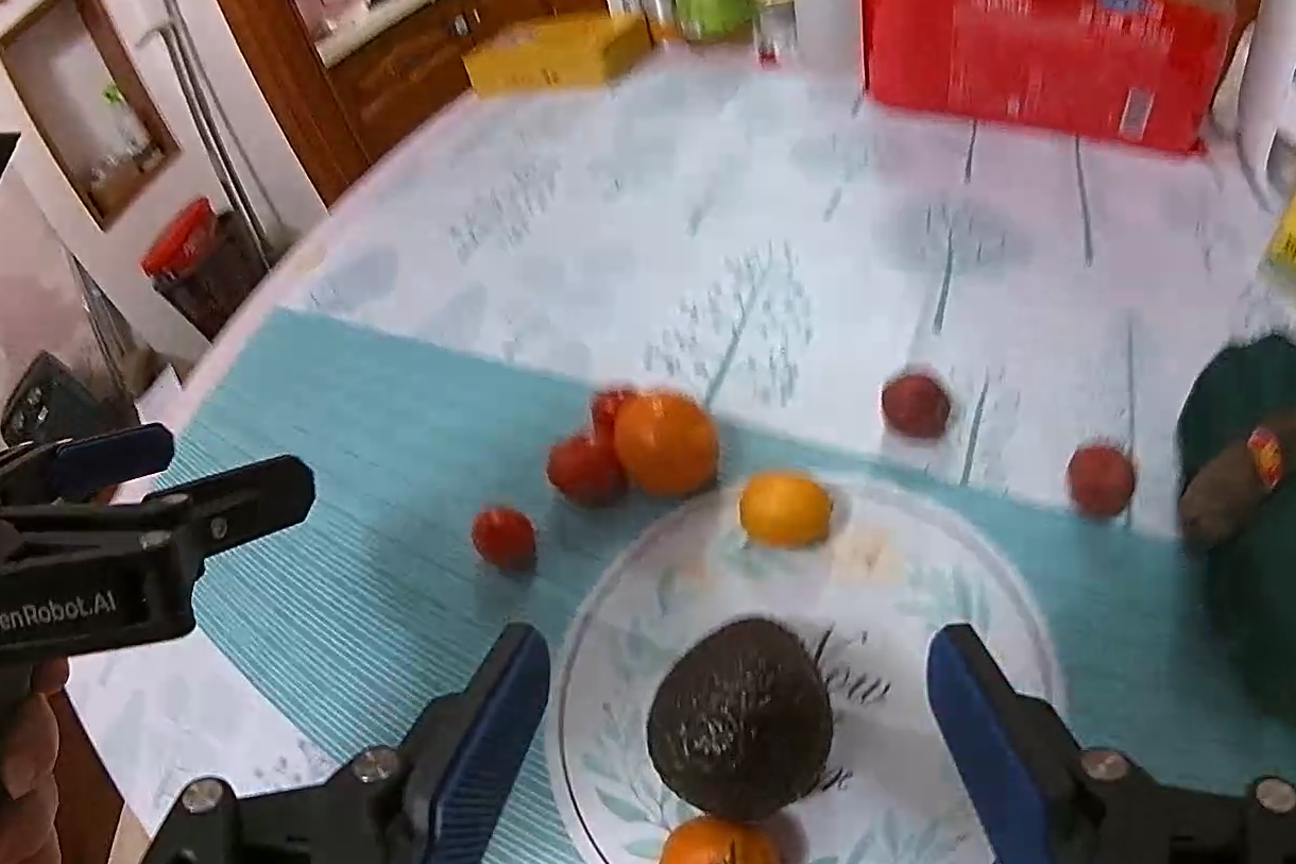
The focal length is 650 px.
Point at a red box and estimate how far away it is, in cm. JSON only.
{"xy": [1039, 28], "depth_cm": 33.9}
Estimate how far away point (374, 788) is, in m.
0.067
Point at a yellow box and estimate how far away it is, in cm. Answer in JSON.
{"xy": [556, 54], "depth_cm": 52.4}
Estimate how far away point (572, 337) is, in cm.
35.2
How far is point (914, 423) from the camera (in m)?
0.274
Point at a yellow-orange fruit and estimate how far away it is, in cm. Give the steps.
Position in the image: (786, 508)
Opposite edges: (736, 509), (834, 509)
Span in the image = 834 - 736 = 98 px
Physical span ≈ 3.9 cm
Distance from the camera = focal length · physical span / span in the image = 650 · 3.9 / 98 = 25.9 cm
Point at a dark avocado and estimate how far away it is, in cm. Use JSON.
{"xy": [742, 721], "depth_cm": 18.4}
